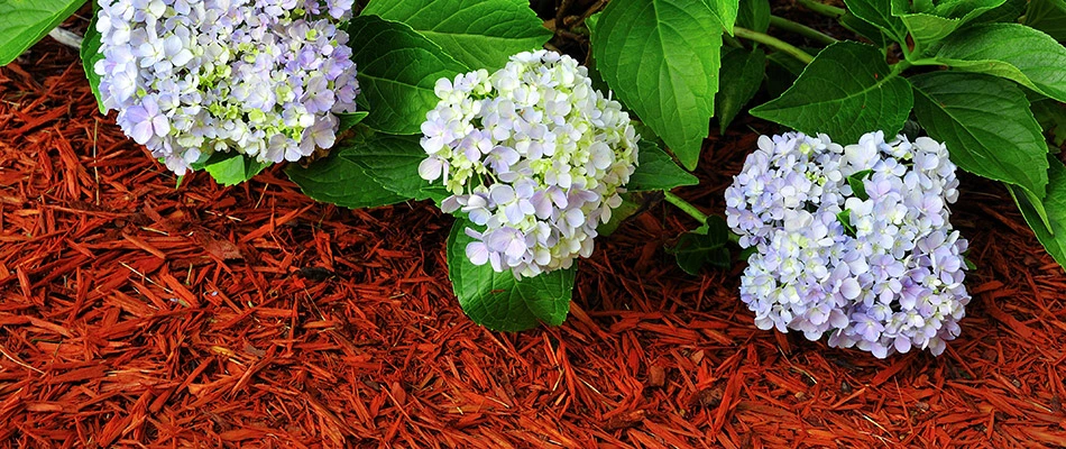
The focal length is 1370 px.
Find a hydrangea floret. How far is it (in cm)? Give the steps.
Position in the image: (852, 241)
Edge pixels: (742, 172), (964, 311)
Apparent size = √((964 − 742)² + (311 − 172)²) = 262 px
True size ≈ 16.1 cm
Distance = focal length × true size / apparent size = 1370 × 16.1 / 262 = 84.2 cm
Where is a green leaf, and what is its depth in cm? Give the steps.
Position in the image: (843, 95)
Edge pixels: (750, 111), (909, 86)
Apparent size = √((909 − 750)² + (111 − 86)²) = 161 px
True size ≈ 10.4 cm
Distance = focal length × true size / apparent size = 1370 × 10.4 / 161 = 88.5 cm
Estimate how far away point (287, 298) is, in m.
0.898
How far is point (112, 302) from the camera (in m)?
0.876
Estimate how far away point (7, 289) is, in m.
0.875
